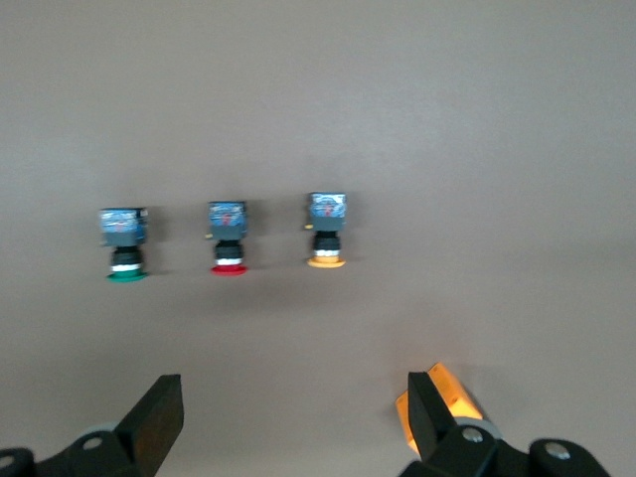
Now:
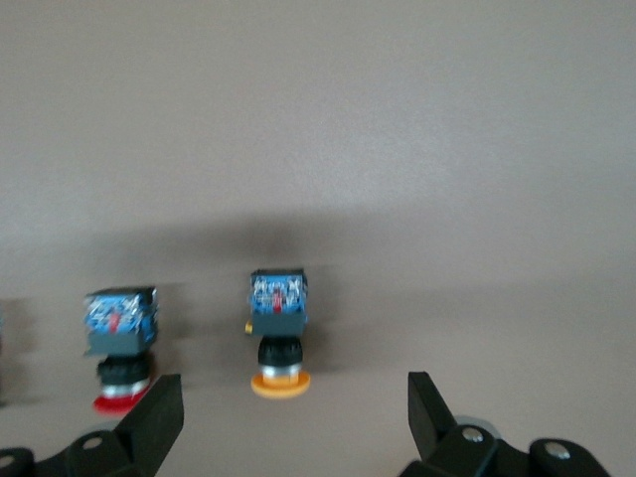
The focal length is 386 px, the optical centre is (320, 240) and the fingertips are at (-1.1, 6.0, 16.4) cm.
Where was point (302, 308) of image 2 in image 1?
[343, 215]
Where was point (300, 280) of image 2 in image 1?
[343, 198]
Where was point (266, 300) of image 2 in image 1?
[321, 209]
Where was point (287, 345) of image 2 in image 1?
[332, 237]
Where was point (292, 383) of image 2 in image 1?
[333, 260]
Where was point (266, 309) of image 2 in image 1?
[320, 214]
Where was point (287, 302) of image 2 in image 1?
[334, 211]
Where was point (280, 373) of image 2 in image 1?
[326, 254]
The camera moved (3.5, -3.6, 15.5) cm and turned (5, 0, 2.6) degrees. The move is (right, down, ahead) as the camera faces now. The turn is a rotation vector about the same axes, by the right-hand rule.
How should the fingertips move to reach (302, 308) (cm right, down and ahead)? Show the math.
Match in image 1: (343, 215)
Lens distortion: small
With the camera's turn undone = (343, 215) rotated by (-5, 0, -2.6) degrees = (343, 248)
Disparity in y = 248 - 308 = -60 px
Pixels from centre = 248 - 240 = 8 px
Depth = (focal length * move down - pixels from centre * move ahead) / disparity = (386 * (-3.6) - 8 * 15.5) / (-60) = (-1389.6 - 124) / (-60) = -1513.6 / (-60) = 25.2 cm
Right of the camera = (x - centre x) * depth / focal length = (302 - 320) * 25.2 / 386 = -1.2 cm
Down from the camera = (y - centre y) * depth / focal length = (308 - 240) * 25.2 / 386 = 4.4 cm
Offset = (right, down, depth) - fingertips = (-1.2, 4.4, 25.2) - (-1.1, 6.0, 16.4) = (-0.1, -1.6, 8.8) cm
Between the fingers? no
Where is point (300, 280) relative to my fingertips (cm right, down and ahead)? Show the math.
Match in image 1: (343, 198)
Lens distortion: small
With the camera's turn undone = (343, 198) rotated by (-5, 0, -2.6) degrees = (342, 231)
Disparity in y = 231 - 280 = -49 px
Pixels from centre = 231 - 240 = -9 px
Depth = (focal length * move down - pixels from centre * move ahead) / disparity = (386 * (-3.6) - (-9) * 15.5) / (-49) = (-1389.6 - (-139.5)) / (-49) = -1250.1 / (-49) = 25.5 cm
Right of the camera = (x - centre x) * depth / focal length = (300 - 320) * 25.5 / 386 = -1.3 cm
Down from the camera = (y - centre y) * depth / focal length = (280 - 240) * 25.5 / 386 = 2.6 cm
Offset = (right, down, depth) - fingertips = (-1.3, 2.6, 25.5) - (-1.1, 6.0, 16.4) = (-0.2, -3.4, 9.1) cm
Between the fingers? no
